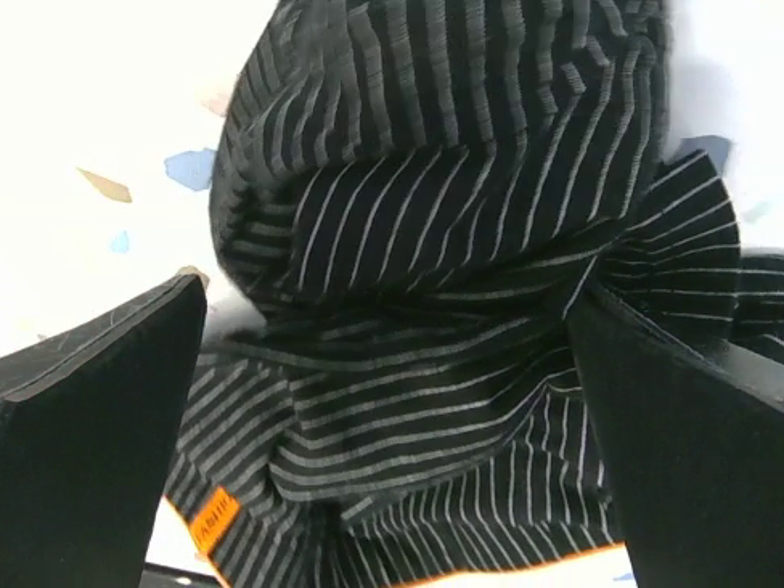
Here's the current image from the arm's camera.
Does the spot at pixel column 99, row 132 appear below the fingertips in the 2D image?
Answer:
no
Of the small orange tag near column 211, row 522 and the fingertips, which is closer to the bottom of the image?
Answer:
the small orange tag near column 211, row 522
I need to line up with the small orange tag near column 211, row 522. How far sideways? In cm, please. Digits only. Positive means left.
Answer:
+5.5
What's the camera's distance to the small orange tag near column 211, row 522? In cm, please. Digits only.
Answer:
20.1
